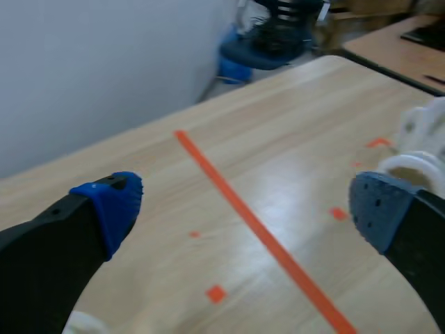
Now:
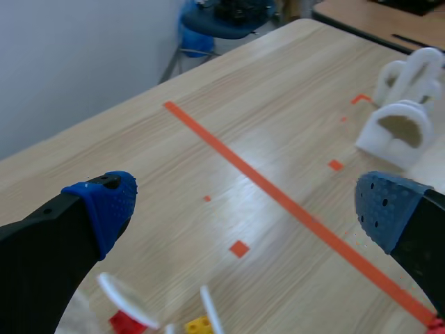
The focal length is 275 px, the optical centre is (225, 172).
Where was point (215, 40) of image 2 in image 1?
[251, 69]
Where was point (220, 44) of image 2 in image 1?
[257, 73]
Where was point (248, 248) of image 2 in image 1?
[225, 295]
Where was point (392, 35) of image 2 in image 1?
[424, 76]
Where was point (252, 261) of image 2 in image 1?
[227, 311]
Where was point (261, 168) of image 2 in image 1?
[256, 209]
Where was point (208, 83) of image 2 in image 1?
[221, 115]
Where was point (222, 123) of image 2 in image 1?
[227, 157]
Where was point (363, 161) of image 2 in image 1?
hidden
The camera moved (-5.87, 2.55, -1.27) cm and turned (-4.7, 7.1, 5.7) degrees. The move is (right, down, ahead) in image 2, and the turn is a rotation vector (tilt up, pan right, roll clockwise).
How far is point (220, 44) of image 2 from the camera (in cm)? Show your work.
Same point in image 1: (257, 73)
Lens distortion: small
Corrected for the turn = (257, 73) rotated by (4.7, -7.1, -5.7) degrees = (212, 46)
Disparity in x = 212 − 220 = -8 px, too small to triangulate
Depth by eye ≈ 195.4 cm
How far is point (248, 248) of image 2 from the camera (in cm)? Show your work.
Same point in image 1: (225, 295)
Lens distortion: small
Corrected for the turn = (225, 295) rotated by (4.7, -7.1, -5.7) degrees = (202, 270)
Disparity in x = 202 − 248 = -46 px
Pixels from centre = 202 − 225 = -23 px
Depth = (focal length × move right − pixels from centre × move ahead) / disparity = (275 × (-5.87) − (-23) × (-1.27)) / (-46) = (-1614.25 − 29.21) / (-46) = -1643.46 / (-46) = 35.7 cm
